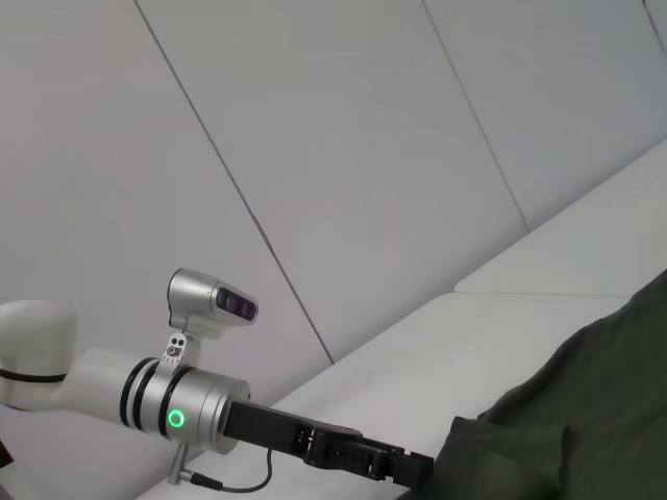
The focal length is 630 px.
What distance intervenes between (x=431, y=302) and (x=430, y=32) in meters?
0.41

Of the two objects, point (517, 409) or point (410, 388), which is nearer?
point (517, 409)

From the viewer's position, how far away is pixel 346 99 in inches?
36.12

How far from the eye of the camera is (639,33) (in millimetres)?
1088

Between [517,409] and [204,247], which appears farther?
[204,247]

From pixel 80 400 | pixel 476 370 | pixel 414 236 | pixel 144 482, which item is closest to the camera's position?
pixel 80 400

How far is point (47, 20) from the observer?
2.550ft

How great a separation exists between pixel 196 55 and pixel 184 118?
85mm

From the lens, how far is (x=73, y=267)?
0.79 meters

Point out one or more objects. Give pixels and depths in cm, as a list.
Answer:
- shirt [594,418]: 44.8 cm

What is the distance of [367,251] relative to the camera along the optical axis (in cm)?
93.3

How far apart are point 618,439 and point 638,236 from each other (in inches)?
16.01

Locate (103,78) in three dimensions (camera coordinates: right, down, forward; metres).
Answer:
(-0.296, -0.219, 0.801)

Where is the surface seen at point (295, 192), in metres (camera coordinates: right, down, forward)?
(-0.063, -0.086, 0.895)

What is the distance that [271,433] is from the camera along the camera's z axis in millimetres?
437

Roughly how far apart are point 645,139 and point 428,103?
1.367 feet

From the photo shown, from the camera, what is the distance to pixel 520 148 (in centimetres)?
101.8

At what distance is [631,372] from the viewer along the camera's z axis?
480mm
